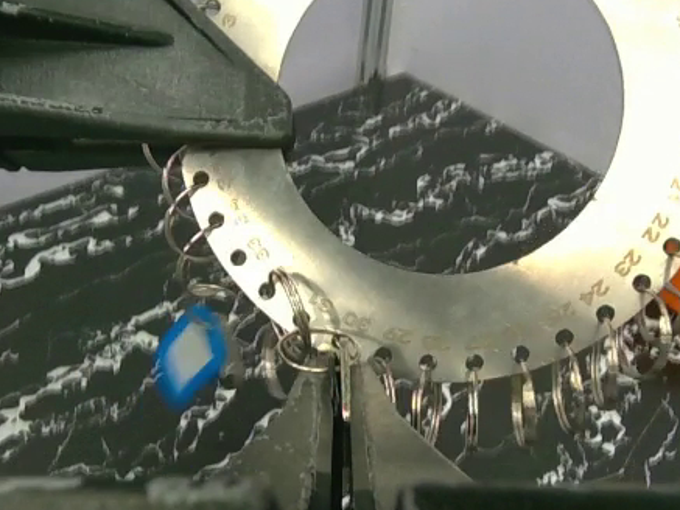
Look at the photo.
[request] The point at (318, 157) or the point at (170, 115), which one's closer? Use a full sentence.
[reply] Between the point at (170, 115) and the point at (318, 157), the one that comes first in depth is the point at (170, 115).
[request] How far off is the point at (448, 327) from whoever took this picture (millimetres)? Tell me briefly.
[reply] The depth of the point at (448, 327) is 154 mm.
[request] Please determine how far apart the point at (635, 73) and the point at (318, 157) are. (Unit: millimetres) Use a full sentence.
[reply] From the point at (635, 73) to the point at (318, 157) it is 560 mm.
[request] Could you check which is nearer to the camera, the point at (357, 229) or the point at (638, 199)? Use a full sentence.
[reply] Checking the point at (357, 229) against the point at (638, 199), the one with less depth is the point at (638, 199).
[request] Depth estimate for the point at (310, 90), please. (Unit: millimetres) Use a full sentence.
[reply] The image puts the point at (310, 90) at a depth of 884 mm.
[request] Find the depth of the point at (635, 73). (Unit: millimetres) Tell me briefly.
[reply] The scene depth at the point at (635, 73) is 165 mm.
